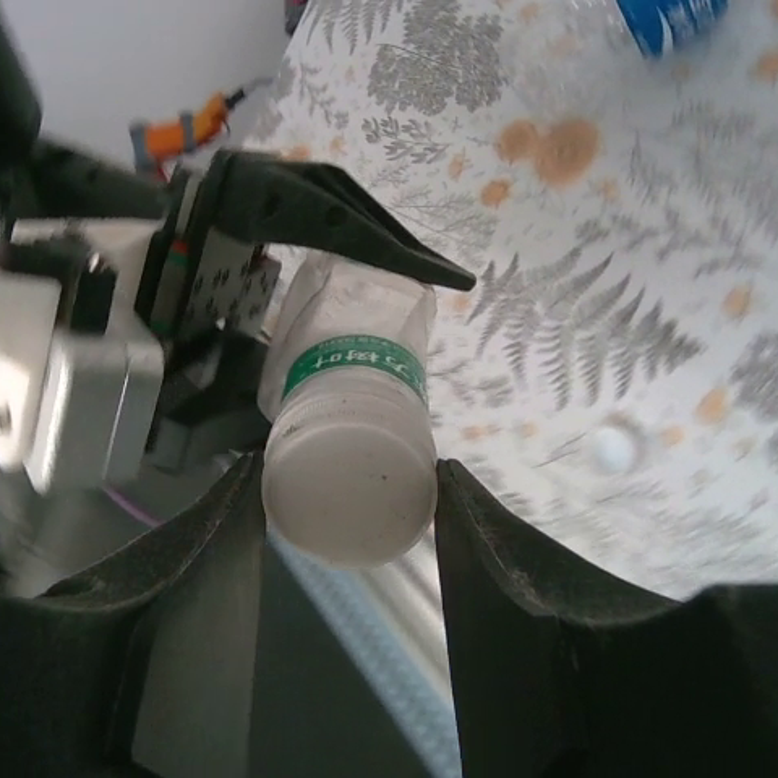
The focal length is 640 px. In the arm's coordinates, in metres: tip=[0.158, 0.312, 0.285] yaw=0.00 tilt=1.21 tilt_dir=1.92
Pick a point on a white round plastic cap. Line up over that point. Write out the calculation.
White round plastic cap: at (346, 495)
Where the gripper would land: (353, 468)
Gap right in the image ≈ 0.006 m
Gap up in the image ≈ -0.007 m
Image right, in the arm's axes = (cos(yaw), sin(yaw)) = (cos(0.00), sin(0.00)) = (1.000, 0.000)
Image up, in the arm's axes = (-sin(yaw), cos(yaw)) = (0.000, 1.000)
Move = gap right × image right + gap up × image up = 0.006 × (1.000, 0.000) + (-0.007) × (0.000, 1.000) = (0.006, -0.007) m
Target = tip + move = (0.158, 0.312) + (0.006, -0.007) = (0.164, 0.305) m
Length of the move = √(0.006² + (-0.007)²) = 0.009 m
Lined up already (within 0.02 m)? 0.009 < 0.02, so yes
